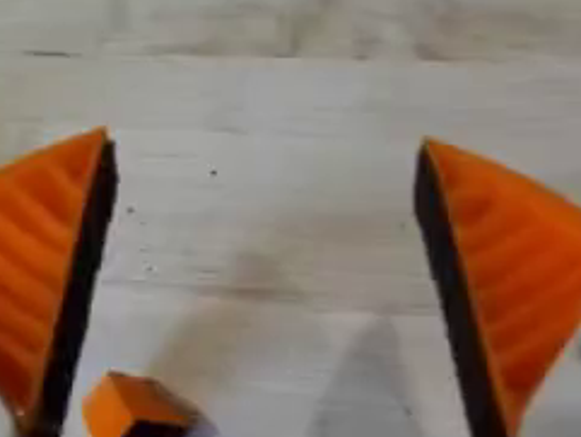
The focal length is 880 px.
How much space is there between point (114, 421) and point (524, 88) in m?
0.263

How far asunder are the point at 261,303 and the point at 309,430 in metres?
0.066

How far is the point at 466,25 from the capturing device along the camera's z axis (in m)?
0.476

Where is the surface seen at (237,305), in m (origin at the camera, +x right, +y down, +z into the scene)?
(-0.027, 0.044, 0.454)

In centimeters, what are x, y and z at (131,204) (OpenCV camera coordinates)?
(-8.7, -0.8, 47.8)

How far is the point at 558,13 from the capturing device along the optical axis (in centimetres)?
47.0

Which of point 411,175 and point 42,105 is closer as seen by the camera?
point 411,175

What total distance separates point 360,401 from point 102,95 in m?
0.222

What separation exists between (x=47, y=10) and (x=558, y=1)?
11.64 inches

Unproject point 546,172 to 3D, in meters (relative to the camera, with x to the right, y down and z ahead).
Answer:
(0.127, -0.024, 0.448)

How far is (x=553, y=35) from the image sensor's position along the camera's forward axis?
46.7 cm

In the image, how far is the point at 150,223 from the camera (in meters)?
0.474

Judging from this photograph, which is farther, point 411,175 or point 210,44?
point 210,44

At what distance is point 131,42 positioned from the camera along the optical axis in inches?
19.95

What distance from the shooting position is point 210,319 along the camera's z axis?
45.4cm

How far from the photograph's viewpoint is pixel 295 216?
0.462 meters

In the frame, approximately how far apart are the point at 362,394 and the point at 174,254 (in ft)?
0.394

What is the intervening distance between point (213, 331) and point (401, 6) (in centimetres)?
20.5

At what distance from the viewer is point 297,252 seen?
0.457 metres

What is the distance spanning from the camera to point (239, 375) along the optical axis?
0.444 metres
